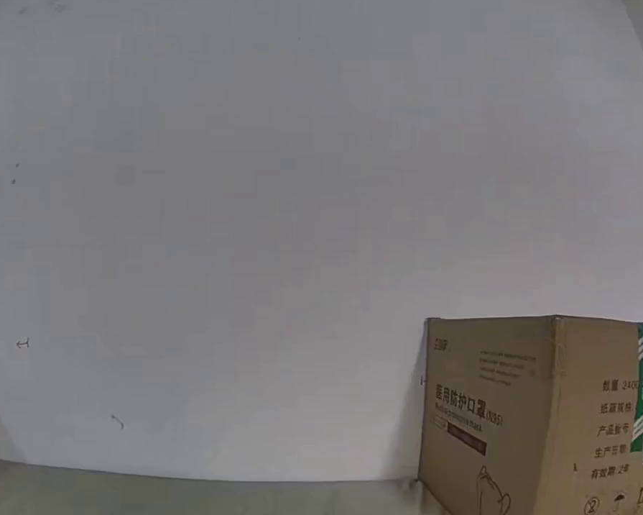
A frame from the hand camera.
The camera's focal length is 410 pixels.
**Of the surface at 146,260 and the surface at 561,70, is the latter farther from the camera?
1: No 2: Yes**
2

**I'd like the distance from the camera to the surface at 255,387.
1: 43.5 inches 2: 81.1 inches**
1

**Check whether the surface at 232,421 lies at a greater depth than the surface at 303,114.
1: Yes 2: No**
2

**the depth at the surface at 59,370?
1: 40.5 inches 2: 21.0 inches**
1

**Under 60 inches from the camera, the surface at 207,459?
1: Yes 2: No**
1

